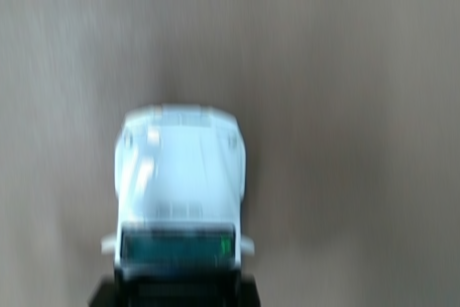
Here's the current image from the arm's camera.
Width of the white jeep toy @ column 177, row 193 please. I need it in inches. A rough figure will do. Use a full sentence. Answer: The width of the white jeep toy @ column 177, row 193 is 2 inches.
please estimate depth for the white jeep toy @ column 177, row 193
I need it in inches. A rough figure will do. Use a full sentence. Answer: The camera sees the white jeep toy @ column 177, row 193 at a depth of 6 inches.
